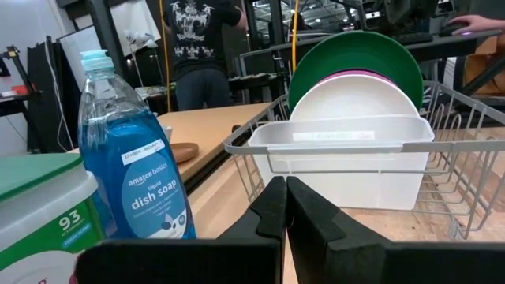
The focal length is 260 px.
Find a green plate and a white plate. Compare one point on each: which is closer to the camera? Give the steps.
Green plate: at (358, 50), depth ~ 49.5 cm
White plate: at (351, 95), depth ~ 37.9 cm
Depths: 37.9 < 49.5
Closer to the camera: white plate
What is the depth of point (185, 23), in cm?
167.9
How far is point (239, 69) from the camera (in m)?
2.565
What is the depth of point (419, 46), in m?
0.903
